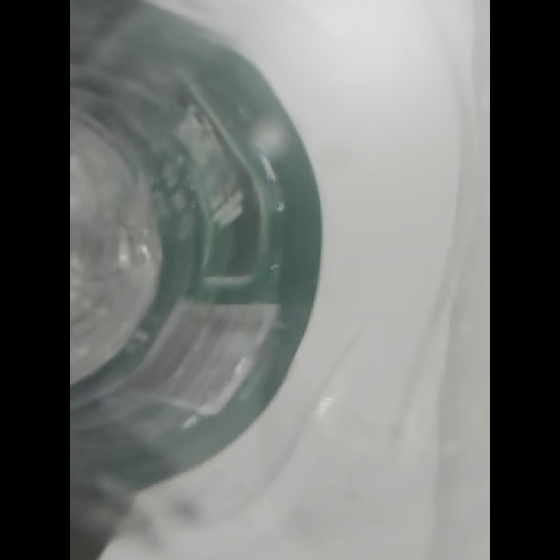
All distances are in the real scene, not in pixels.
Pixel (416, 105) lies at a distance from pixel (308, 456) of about 7.6 inches.
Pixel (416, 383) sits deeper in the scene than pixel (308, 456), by 3.1 inches.
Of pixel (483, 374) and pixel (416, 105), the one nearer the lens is pixel (416, 105).
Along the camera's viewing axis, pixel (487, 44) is 15.0 inches out.
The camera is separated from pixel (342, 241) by 10.1 inches.
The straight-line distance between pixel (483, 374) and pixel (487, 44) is 8.8 inches.
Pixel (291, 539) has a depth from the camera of 9.2 inches.
